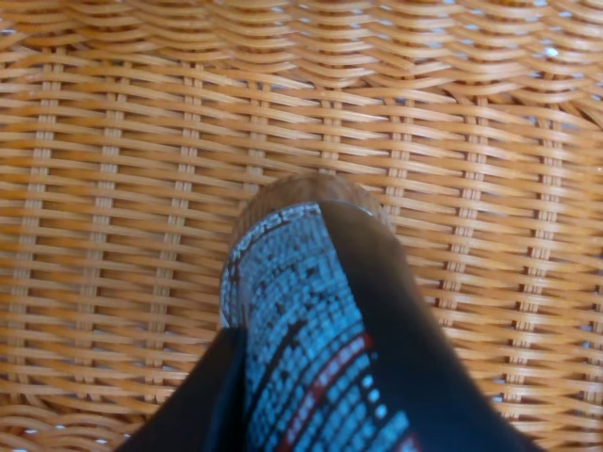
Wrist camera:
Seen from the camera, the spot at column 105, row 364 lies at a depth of 0.18 metres.
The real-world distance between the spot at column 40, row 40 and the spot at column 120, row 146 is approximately 0.04 metres.
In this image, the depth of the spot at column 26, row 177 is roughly 0.19 metres.
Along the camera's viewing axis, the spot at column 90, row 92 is 0.19 metres out.
